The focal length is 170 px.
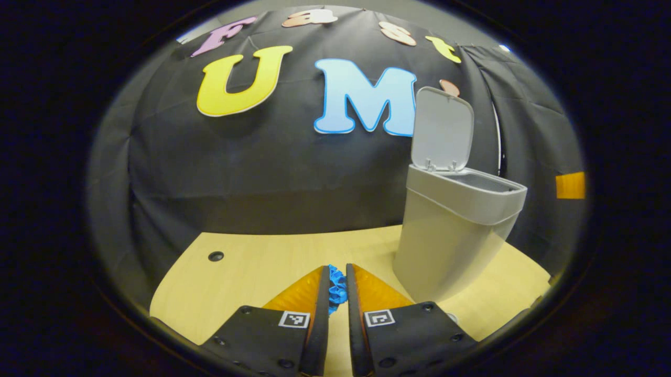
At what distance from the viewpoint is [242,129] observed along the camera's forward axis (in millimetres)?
423

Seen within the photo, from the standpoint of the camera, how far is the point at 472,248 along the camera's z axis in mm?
157

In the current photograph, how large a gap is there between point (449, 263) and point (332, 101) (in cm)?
53.6

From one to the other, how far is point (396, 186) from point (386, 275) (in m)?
0.346

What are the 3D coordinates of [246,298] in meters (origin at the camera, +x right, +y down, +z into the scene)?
(-0.197, 0.265, 0.263)

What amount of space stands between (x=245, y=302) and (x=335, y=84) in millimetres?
708

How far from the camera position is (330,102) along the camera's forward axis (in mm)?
441

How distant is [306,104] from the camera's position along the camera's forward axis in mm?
436

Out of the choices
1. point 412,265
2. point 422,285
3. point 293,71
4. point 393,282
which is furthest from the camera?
point 293,71

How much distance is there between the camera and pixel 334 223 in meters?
0.580

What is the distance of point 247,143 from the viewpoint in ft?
1.448

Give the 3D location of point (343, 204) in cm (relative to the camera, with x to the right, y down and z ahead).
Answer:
(2.8, 4.2, 56.0)

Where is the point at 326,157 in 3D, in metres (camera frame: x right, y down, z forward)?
(-0.026, -0.125, 0.502)

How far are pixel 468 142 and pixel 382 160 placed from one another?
28.8 cm

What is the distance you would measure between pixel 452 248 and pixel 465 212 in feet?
0.227

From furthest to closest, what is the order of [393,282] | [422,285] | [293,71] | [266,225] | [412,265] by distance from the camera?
[266,225] > [293,71] > [393,282] > [412,265] > [422,285]

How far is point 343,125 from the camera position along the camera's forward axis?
472mm

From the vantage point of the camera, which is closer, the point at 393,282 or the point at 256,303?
the point at 256,303

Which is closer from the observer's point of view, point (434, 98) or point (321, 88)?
point (434, 98)

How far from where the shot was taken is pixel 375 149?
51.0 centimetres

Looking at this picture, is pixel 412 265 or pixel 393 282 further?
pixel 393 282

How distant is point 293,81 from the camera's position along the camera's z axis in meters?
0.402

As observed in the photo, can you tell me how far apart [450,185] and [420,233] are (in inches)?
4.81
